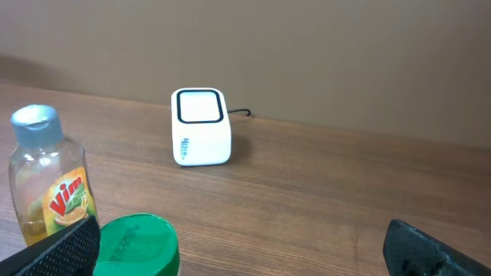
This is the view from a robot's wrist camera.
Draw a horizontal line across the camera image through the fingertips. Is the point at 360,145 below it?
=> No.
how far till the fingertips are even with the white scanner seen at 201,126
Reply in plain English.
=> Estimated 335 millimeters.
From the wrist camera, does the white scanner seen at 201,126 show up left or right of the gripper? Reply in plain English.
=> Left, I think.
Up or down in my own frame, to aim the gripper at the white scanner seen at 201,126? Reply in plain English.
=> The gripper should go down.
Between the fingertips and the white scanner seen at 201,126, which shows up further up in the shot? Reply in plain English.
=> The white scanner seen at 201,126 is further up in the shot.
